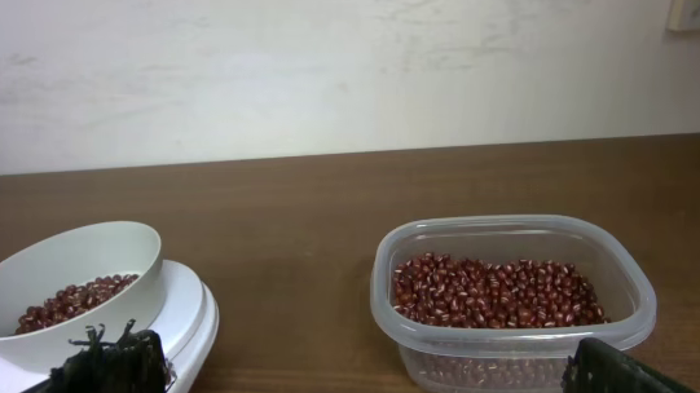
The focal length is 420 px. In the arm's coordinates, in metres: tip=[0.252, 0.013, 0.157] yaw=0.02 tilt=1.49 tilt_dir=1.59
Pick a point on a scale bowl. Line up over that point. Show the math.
Scale bowl: at (39, 274)
Going straight down, the gripper lands: below the image
Gap right in the image ≈ -0.259 m
Gap up in the image ≈ 0.178 m
Image right, in the arm's axes = (cos(yaw), sin(yaw)) = (cos(0.02), sin(0.02)) = (1.000, 0.020)
Image up, in the arm's axes = (-sin(yaw), cos(yaw)) = (-0.020, 1.000)
Move = gap right × image right + gap up × image up = -0.259 × (1.000, 0.020) + 0.178 × (-0.020, 1.000) = (-0.263, 0.173) m
Goal = tip + move = (0.252, 0.013) + (-0.263, 0.173) = (-0.011, 0.186) m
Length of the move = √((-0.263)² + 0.173²) = 0.315 m
Lined up before the move (within 0.02 m)? 0.315 ≥ 0.02, so no
